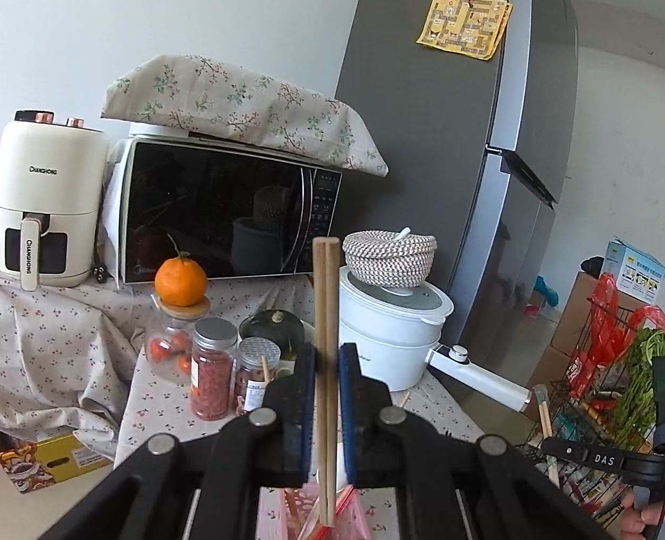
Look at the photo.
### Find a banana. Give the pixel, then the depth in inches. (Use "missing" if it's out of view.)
missing

